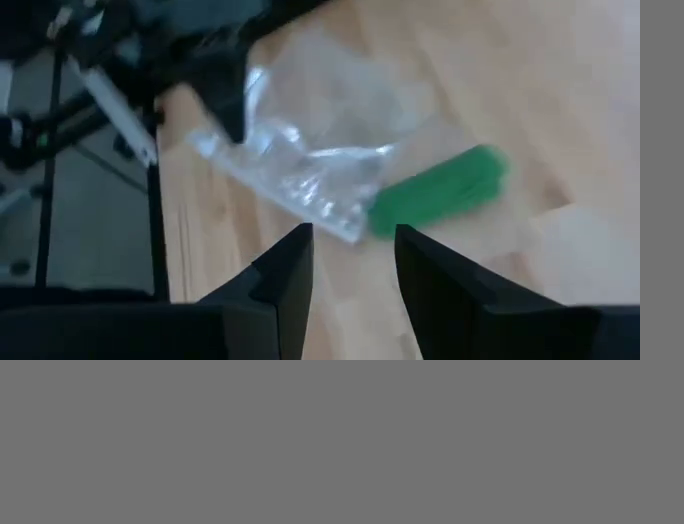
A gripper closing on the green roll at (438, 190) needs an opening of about five centimetres.
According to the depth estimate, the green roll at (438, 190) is twenty-nine centimetres from the camera.
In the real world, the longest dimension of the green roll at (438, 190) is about thirteen centimetres.
